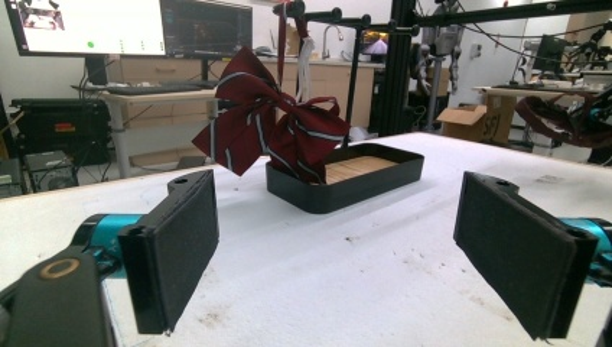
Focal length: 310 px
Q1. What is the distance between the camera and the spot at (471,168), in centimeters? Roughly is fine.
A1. 48

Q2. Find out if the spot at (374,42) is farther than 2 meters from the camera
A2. Yes

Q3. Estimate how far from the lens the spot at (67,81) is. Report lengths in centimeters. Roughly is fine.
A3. 246

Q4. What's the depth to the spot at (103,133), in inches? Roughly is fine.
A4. 93

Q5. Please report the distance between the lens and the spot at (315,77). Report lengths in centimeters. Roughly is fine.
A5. 324

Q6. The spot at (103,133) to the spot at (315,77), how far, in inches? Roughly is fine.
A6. 78

